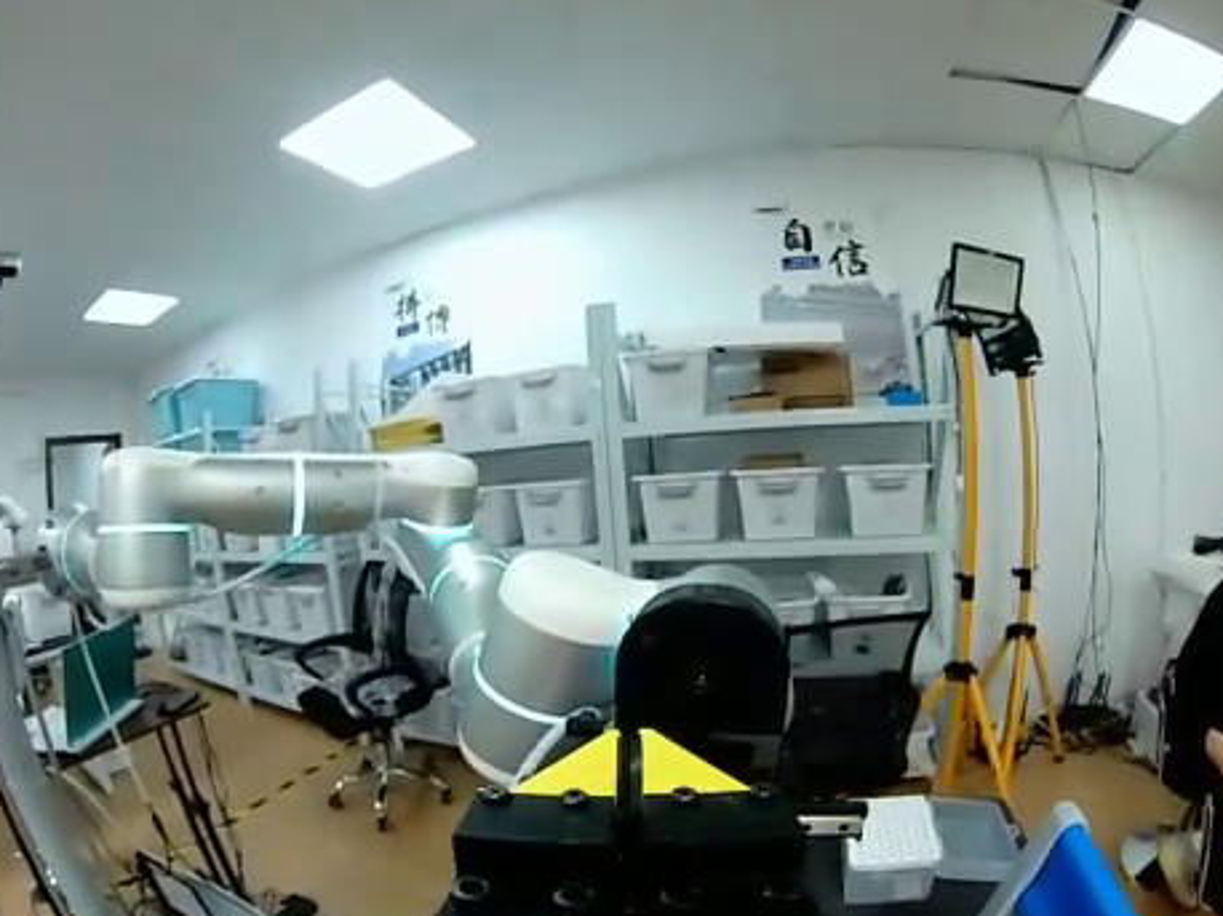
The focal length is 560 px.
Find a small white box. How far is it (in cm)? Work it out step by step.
Pixel: (679, 503)
Edges: (642, 506), (716, 506)
Apparent size = 716 − 642 = 74 px
Physical size ≈ 24.7 cm
Distance = focal length × physical size ÷ apparent size = 560 × 24.7 ÷ 74 = 186.9 cm
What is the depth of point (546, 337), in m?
2.468
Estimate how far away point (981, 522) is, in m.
1.963
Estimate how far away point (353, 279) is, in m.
2.785
